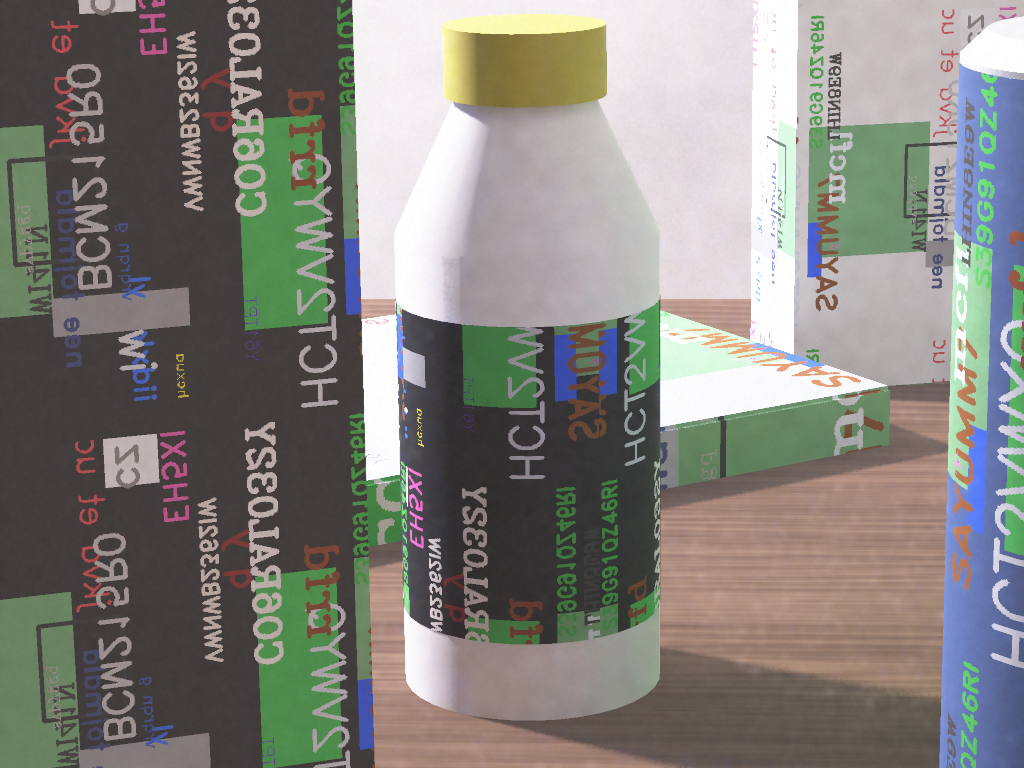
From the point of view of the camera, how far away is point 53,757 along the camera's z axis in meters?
0.35

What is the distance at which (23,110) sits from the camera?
0.33 m

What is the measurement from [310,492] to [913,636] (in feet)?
0.71

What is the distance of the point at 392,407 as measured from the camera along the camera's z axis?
25.68 inches

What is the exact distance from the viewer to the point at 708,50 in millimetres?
945

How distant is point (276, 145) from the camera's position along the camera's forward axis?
1.102 ft

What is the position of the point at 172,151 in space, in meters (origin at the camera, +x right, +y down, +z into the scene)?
(-0.042, -0.029, 0.332)

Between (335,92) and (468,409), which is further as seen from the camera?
(468,409)

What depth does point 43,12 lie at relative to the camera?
12.70 inches

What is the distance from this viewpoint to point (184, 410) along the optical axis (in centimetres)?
34.0

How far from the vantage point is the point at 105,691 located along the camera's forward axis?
1.134 feet

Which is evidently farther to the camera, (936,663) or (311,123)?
(936,663)

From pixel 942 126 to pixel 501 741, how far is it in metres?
0.28

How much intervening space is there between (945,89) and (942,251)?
0.04m

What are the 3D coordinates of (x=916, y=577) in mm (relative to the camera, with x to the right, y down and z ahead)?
(86, 41, 570)

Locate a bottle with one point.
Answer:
[529, 386]

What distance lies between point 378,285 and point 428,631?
0.48m
